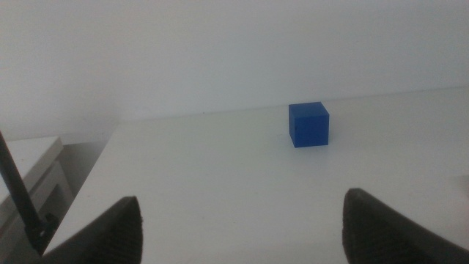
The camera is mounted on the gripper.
the blue cube seen at column 308, row 114 distance from viewpoint (centimetres)	47.9
left or right the blue cube seen at column 308, row 114	right
